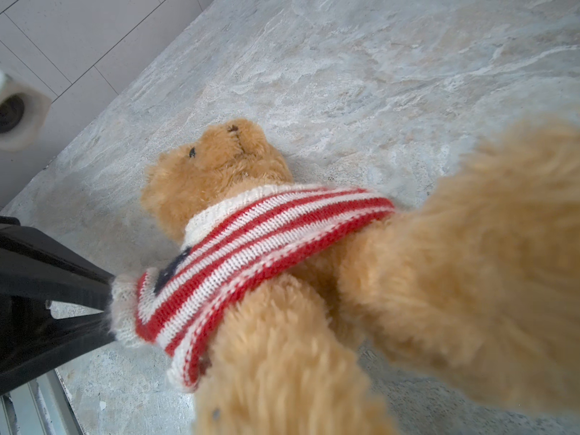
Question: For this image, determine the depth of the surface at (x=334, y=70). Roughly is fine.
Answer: 36 centimetres

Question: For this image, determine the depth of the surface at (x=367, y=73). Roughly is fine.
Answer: 34 centimetres

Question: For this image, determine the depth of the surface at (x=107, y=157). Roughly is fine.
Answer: 40 centimetres

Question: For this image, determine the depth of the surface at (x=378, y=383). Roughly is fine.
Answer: 17 centimetres

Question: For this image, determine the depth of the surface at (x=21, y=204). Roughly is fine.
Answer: 40 centimetres

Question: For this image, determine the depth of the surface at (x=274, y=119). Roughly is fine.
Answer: 34 centimetres

